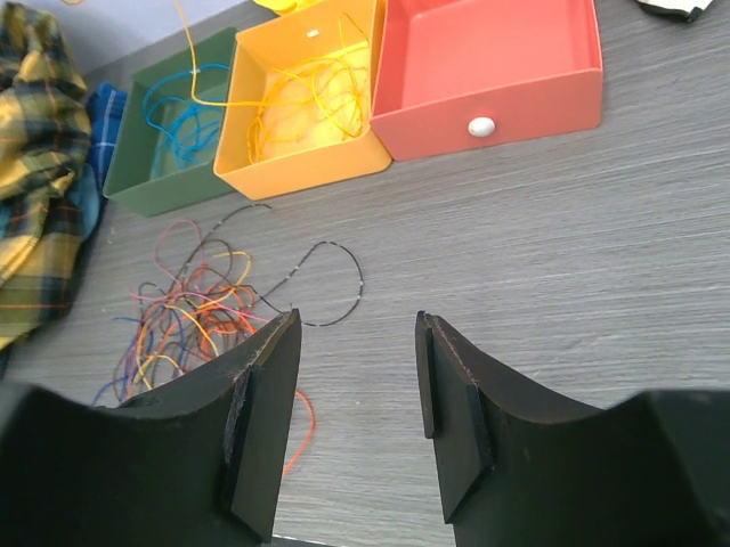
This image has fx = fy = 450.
The estimated depth of the spot at pixel 75,129 from the camera is 62 centimeters.
Between the spot at pixel 189,479 and the spot at pixel 229,196, the more distant from the lens is the spot at pixel 229,196.
The estimated depth of the spot at pixel 353,99 from the camera is 50 centimeters.
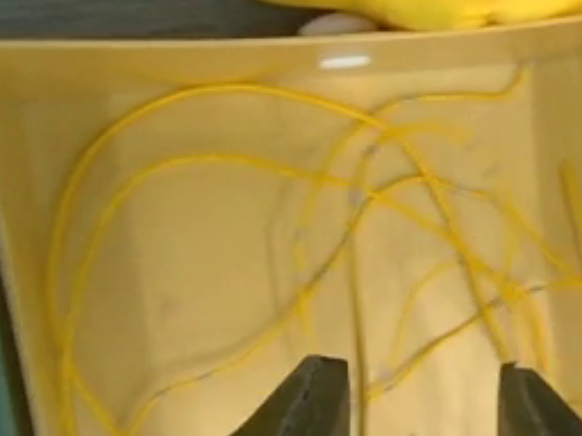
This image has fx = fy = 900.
The estimated depth of the spot at pixel 217,380 from the camera is 28 centimeters.
Between the spot at pixel 433,3 and the spot at pixel 176,400, the more distant from the lens is the spot at pixel 176,400.
The estimated depth of the spot at pixel 319,371 from the camera is 13 centimeters.
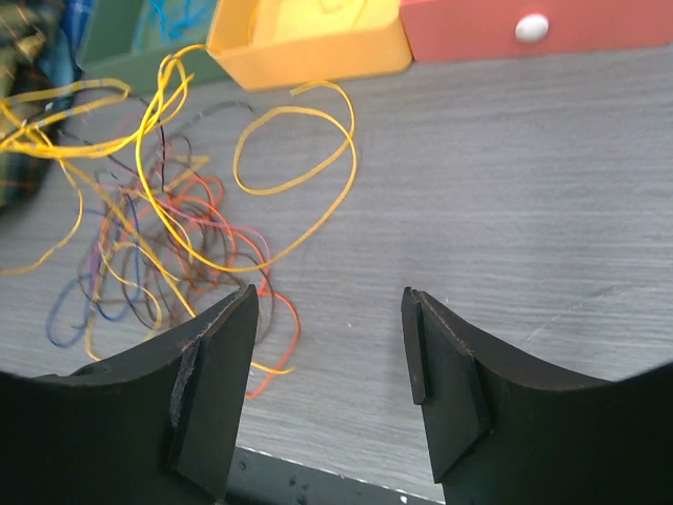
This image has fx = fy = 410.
The estimated depth of the spot at pixel 285,122 from the camera is 39 centimeters.
Between the spot at pixel 486,157 and the spot at pixel 626,469, the more distant from the lens is the spot at pixel 486,157.
The estimated depth of the spot at pixel 489,114 from the camera is 32 centimeters.
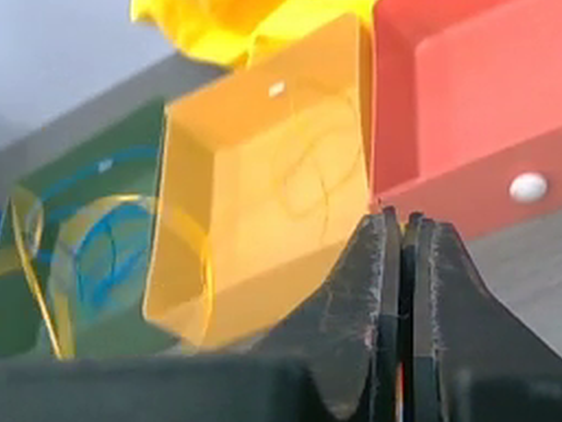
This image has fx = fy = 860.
The estimated depth of the spot at pixel 333,368 from the camera is 8 centimeters.
Between the spot at pixel 64,60 and the spot at pixel 543,226, the more distant from the lens is the spot at pixel 64,60.
The estimated depth of the spot at pixel 256,298 from the camera is 57 centimeters.
